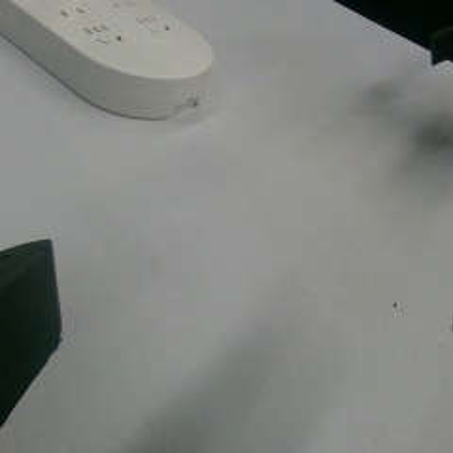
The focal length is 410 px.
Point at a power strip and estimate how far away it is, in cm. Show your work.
Position in the image: (131, 59)
Edges: (34, 59), (212, 59)
Size in pixels = 212 - 34 = 178 px
True size ≈ 11.6 cm
Distance from the camera = focal length × true size / size in pixels = 410 × 11.6 / 178 = 26.7 cm
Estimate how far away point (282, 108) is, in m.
0.322
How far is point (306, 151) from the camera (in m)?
0.292
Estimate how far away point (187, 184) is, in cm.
23.6
